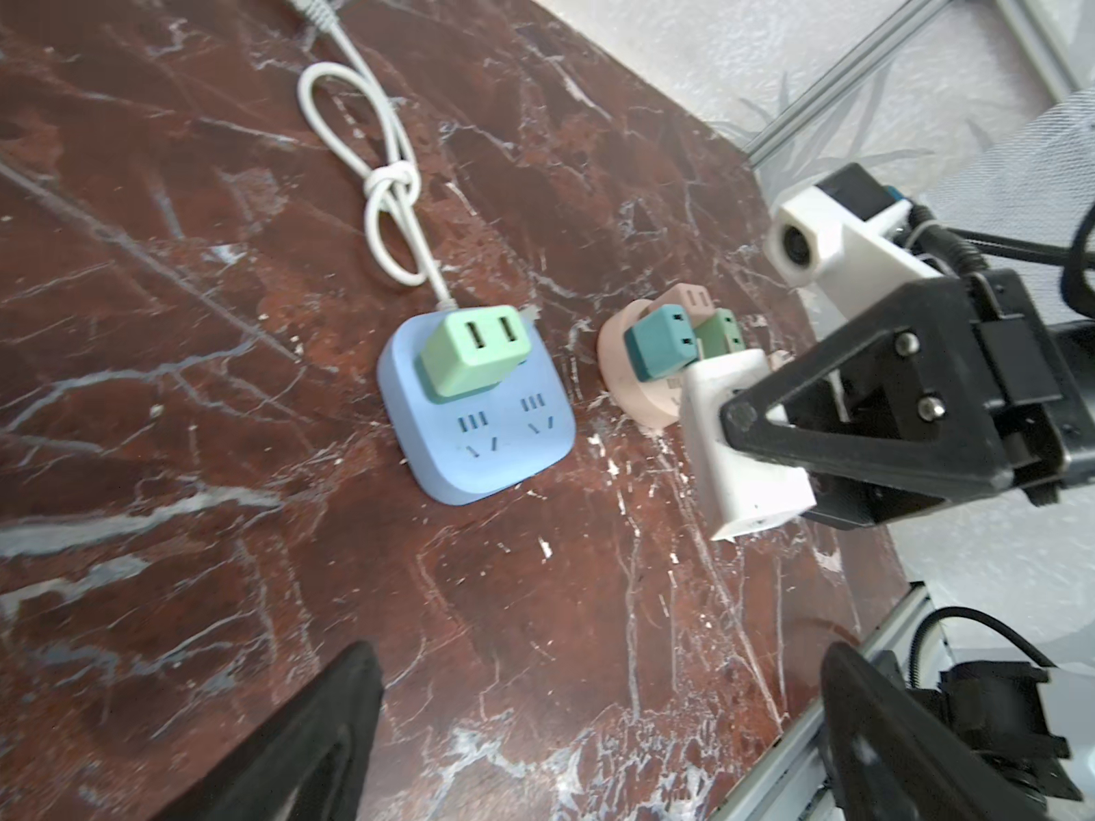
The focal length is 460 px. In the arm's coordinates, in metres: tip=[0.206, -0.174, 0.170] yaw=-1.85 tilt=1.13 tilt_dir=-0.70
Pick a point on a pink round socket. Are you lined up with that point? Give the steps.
Pink round socket: at (635, 384)
Where the gripper would land if lowered straight down: (359, 683)
Gap right in the picture: about 0.146 m
Gap up in the picture: about 0.187 m
Picture right, in the arm's axes = (cos(yaw), sin(yaw)) = (cos(-1.85), sin(-1.85)) = (-0.276, -0.961)
Picture up, in the arm's axes = (-sin(yaw), cos(yaw)) = (0.961, -0.276)
Move = gap right * picture right + gap up * picture up = 0.146 * (-0.276, -0.961) + 0.187 * (0.961, -0.276) = (0.139, -0.192) m
Goal = tip + move = (0.206, -0.174) + (0.139, -0.192) = (0.345, -0.366) m
Distance to move = sqrt(0.139^2 + (-0.192)^2) = 0.237 m
Lined up (within 0.02 m)? 0.237 >= 0.02, so no
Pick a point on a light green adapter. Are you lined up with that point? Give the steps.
Light green adapter: at (474, 356)
Where the gripper would land if lowered straight down: (359, 683)
Gap right in the picture: about -0.002 m
Gap up in the picture: about 0.119 m
Picture right, in the arm's axes = (cos(yaw), sin(yaw)) = (cos(-1.85), sin(-1.85)) = (-0.276, -0.961)
Picture up, in the arm's axes = (-sin(yaw), cos(yaw)) = (0.961, -0.276)
Move = gap right * picture right + gap up * picture up = -0.002 * (-0.276, -0.961) + 0.119 * (0.961, -0.276) = (0.115, -0.031) m
Goal = tip + move = (0.206, -0.174) + (0.115, -0.031) = (0.321, -0.205) m
Distance to move = sqrt(0.115^2 + (-0.031)^2) = 0.119 m
Lined up (within 0.02 m)? 0.119 >= 0.02, so no
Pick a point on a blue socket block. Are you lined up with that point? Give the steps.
Blue socket block: at (478, 433)
Where the gripper would land if lowered straight down: (359, 683)
Gap right in the picture: about 0.024 m
Gap up in the picture: about 0.109 m
Picture right, in the arm's axes = (cos(yaw), sin(yaw)) = (cos(-1.85), sin(-1.85)) = (-0.276, -0.961)
Picture up, in the arm's axes = (-sin(yaw), cos(yaw)) = (0.961, -0.276)
Move = gap right * picture right + gap up * picture up = 0.024 * (-0.276, -0.961) + 0.109 * (0.961, -0.276) = (0.098, -0.053) m
Goal = tip + move = (0.206, -0.174) + (0.098, -0.053) = (0.304, -0.227) m
Distance to move = sqrt(0.098^2 + (-0.053)^2) = 0.111 m
Lined up (within 0.02 m)? 0.111 >= 0.02, so no
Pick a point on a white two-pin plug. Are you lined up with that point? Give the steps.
White two-pin plug: at (752, 492)
Where the gripper would land if lowered straight down: (359, 683)
Gap right in the picture: about 0.064 m
Gap up in the picture: about 0.050 m
Picture right, in the arm's axes = (cos(yaw), sin(yaw)) = (cos(-1.85), sin(-1.85)) = (-0.276, -0.961)
Picture up, in the arm's axes = (-sin(yaw), cos(yaw)) = (0.961, -0.276)
Move = gap right * picture right + gap up * picture up = 0.064 * (-0.276, -0.961) + 0.050 * (0.961, -0.276) = (0.030, -0.075) m
Goal = tip + move = (0.206, -0.174) + (0.030, -0.075) = (0.236, -0.249) m
Distance to move = sqrt(0.030^2 + (-0.075)^2) = 0.081 m
Lined up (within 0.02 m)? 0.081 >= 0.02, so no
